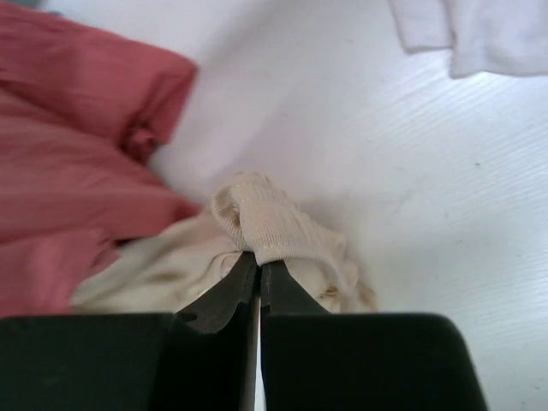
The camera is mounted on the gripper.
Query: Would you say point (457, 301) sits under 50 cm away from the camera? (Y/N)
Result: Y
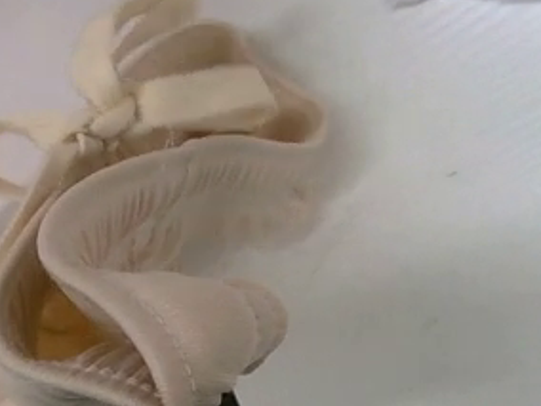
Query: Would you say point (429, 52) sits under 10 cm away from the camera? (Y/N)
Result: N
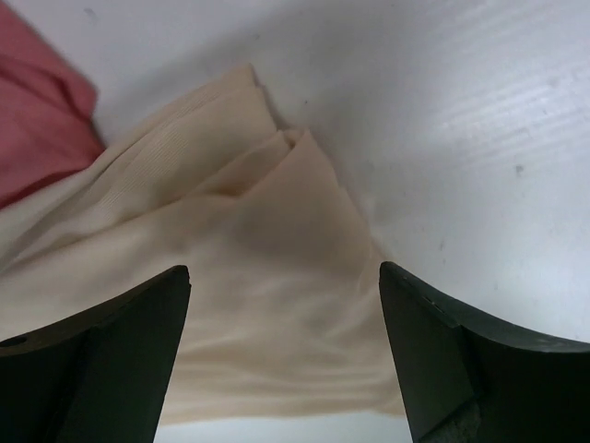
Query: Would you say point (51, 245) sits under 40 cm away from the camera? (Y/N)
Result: Y
